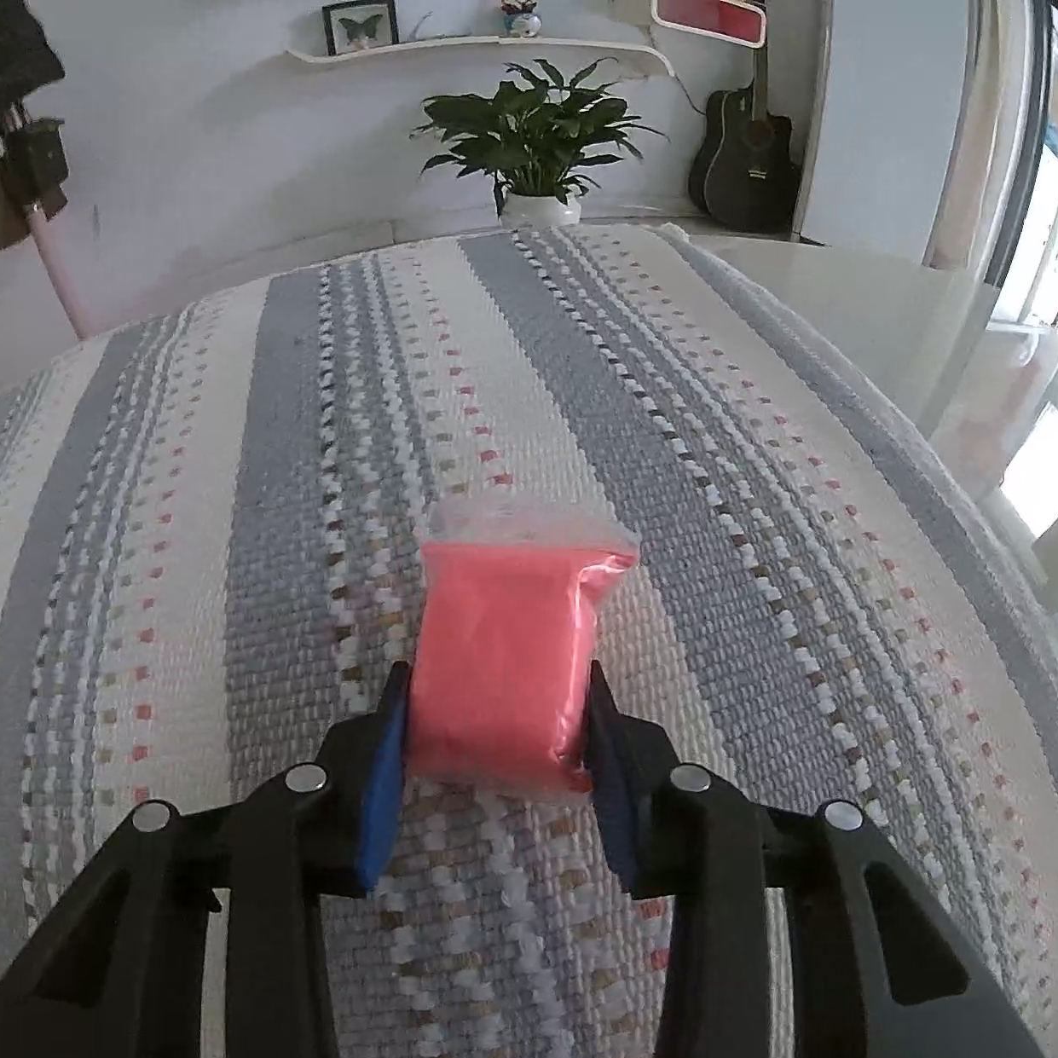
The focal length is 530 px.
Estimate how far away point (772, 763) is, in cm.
11.3
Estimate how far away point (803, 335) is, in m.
0.235
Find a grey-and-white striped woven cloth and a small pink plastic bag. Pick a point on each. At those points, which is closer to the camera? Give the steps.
Grey-and-white striped woven cloth: at (160, 513), depth ≈ 16.9 cm
Small pink plastic bag: at (508, 646), depth ≈ 10.8 cm
Depths: 10.8 < 16.9
Closer to the camera: small pink plastic bag
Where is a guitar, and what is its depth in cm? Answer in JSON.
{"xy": [749, 172], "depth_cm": 120.0}
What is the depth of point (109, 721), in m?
0.121
